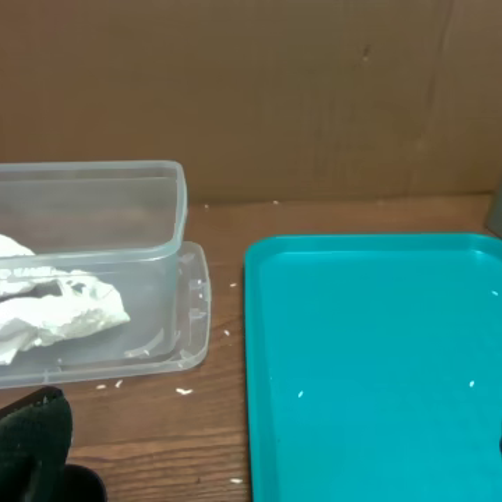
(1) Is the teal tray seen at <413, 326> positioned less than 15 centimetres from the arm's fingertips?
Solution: no
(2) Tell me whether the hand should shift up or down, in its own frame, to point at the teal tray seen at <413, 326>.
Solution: down
